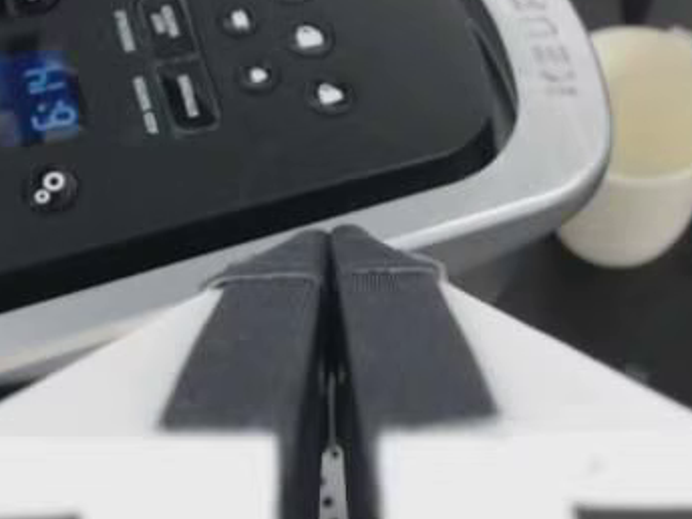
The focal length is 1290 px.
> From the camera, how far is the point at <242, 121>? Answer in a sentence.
The range from the camera to the point at <242, 121> is 10.2 inches.
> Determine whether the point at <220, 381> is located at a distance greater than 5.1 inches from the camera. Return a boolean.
False
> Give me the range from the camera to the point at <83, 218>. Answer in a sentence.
The depth of the point at <83, 218> is 9.7 inches.
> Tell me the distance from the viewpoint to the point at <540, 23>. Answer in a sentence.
The photo places the point at <540, 23> at a depth of 11.3 inches.
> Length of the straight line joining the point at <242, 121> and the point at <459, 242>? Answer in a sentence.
Measured in 3D, the distance from the point at <242, 121> to the point at <459, 242> is 2.0 inches.
